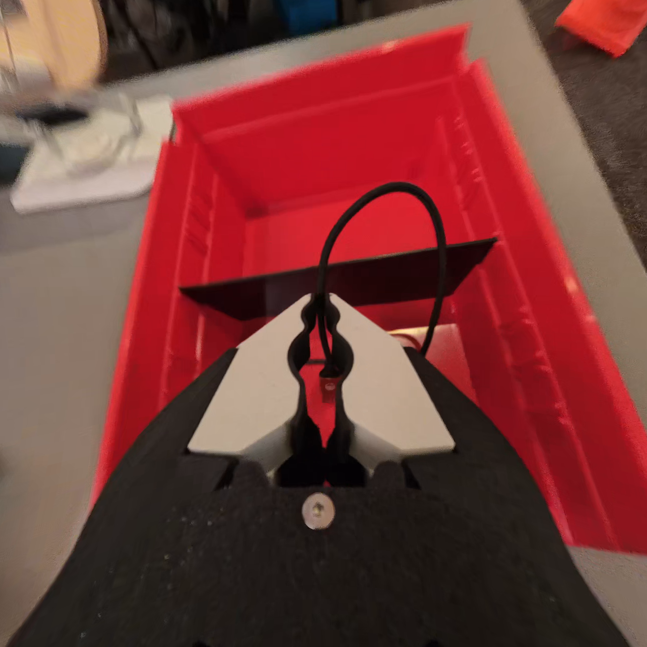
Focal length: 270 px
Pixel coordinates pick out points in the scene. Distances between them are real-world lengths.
| line length the spot at pixel (123, 10) to the spot at pixel (55, 472) | 2.117 m. |
| spatial distance the spot at pixel (356, 1) to the spot at pixel (243, 399) | 2.399 m. |
| larger camera distance the spot at pixel (133, 400) or the spot at pixel (243, 399) | The spot at pixel (133, 400). |
| depth separation the spot at pixel (159, 111) to the spot at pixel (356, 1) | 1.182 m. |
| camera-to-spot at pixel (41, 122) distance | 0.400 m. |
